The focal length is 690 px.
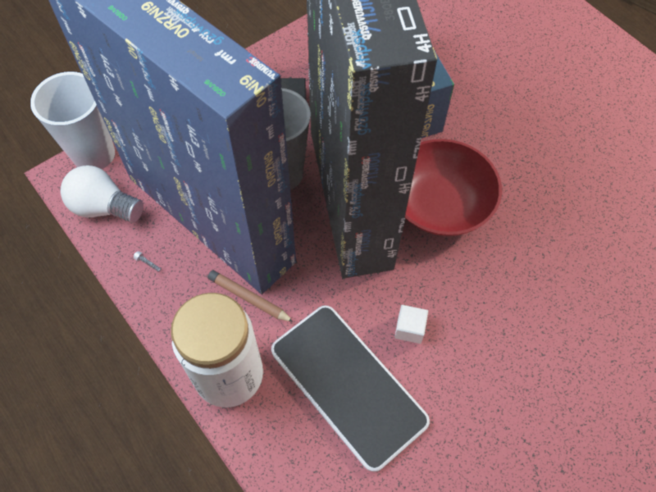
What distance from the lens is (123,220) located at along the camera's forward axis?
0.725m

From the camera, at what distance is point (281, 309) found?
2.196 feet

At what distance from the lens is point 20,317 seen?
1678 mm

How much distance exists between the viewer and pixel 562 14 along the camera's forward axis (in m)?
0.864

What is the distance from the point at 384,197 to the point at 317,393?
0.194 meters

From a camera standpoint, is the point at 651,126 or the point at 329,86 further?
the point at 651,126

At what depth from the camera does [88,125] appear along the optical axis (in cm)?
68.1

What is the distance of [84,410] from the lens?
61.98 inches

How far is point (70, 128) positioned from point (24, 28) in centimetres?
168.7

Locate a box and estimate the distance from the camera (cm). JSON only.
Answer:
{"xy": [367, 120], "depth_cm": 47.3}

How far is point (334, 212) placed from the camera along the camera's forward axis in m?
0.668

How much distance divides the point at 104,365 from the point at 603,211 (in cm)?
124.8

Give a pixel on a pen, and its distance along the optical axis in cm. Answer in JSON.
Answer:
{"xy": [248, 295], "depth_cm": 67.4}

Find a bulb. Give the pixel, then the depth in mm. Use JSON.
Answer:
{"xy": [97, 195], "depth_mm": 689}

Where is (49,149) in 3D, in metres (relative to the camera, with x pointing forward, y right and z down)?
(1.907, -0.766, -0.265)

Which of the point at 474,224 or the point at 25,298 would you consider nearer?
the point at 474,224

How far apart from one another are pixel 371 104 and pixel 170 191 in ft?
0.904

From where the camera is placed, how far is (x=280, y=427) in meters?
0.626

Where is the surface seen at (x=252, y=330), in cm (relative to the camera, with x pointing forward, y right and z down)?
(55.7, -6.1, 6.8)

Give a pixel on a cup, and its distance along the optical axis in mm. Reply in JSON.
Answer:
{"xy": [68, 106], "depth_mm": 724}

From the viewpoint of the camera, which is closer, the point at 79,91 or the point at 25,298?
the point at 79,91
